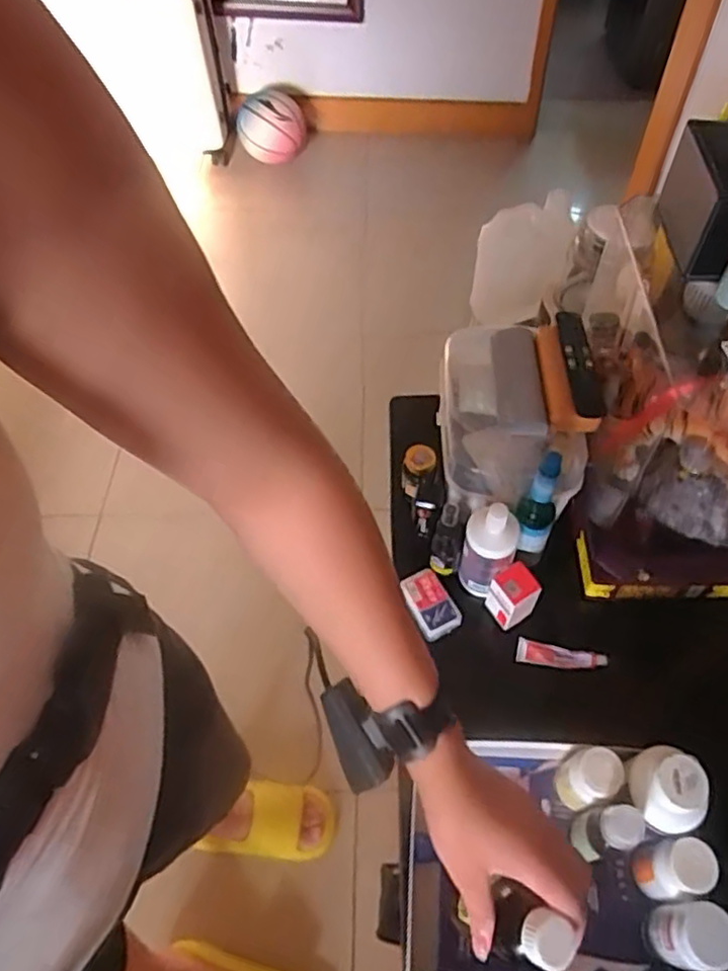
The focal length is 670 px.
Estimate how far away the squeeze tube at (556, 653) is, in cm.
80.6
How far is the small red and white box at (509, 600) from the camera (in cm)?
80.6
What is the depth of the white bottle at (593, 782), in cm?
68.3
